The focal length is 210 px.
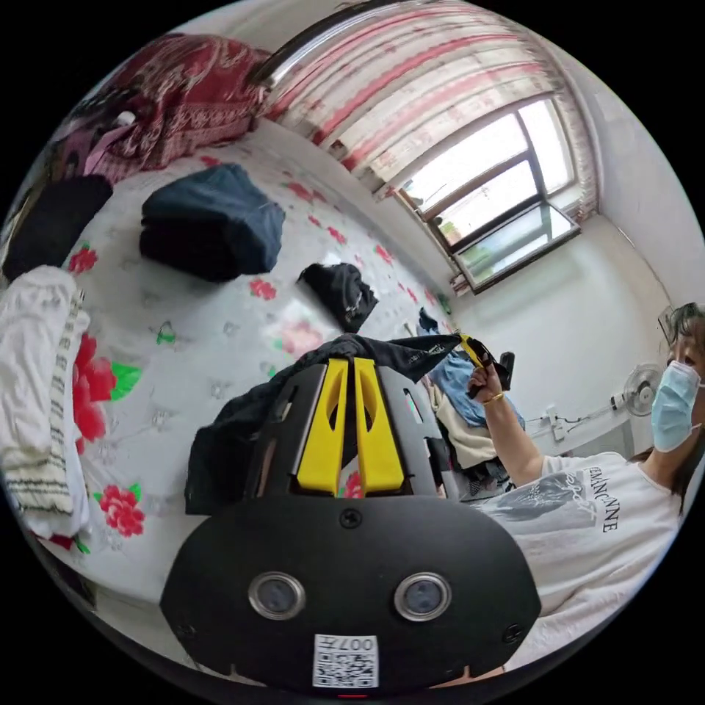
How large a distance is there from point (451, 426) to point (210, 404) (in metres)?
1.028

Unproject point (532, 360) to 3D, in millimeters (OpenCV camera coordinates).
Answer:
(2023, 23, 1821)

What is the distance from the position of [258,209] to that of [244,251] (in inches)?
4.64

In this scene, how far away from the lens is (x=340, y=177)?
4.192ft

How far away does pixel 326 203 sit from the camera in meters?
1.240

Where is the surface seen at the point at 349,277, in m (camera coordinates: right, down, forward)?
(-0.021, -0.332, 0.807)

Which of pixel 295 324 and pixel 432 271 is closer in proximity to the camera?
pixel 295 324

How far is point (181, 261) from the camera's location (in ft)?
1.155

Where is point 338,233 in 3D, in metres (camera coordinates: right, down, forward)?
(-0.096, -0.774, 1.149)

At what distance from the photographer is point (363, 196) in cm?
144.9

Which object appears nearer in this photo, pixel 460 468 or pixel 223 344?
pixel 223 344

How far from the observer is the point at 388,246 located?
5.956ft

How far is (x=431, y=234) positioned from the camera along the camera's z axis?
6.078ft

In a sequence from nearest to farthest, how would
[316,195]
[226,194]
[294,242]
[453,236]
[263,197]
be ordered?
[226,194] → [263,197] → [294,242] → [316,195] → [453,236]

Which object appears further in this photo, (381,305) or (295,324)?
(381,305)

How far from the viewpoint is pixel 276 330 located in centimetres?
53.5

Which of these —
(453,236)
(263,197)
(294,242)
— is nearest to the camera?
(263,197)

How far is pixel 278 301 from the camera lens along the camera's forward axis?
0.586 meters

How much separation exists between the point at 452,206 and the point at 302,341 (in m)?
2.515

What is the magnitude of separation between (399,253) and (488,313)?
1.387 m

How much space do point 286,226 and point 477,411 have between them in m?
1.311

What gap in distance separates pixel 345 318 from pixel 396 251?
1.569 meters

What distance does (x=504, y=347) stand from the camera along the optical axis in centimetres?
208.0
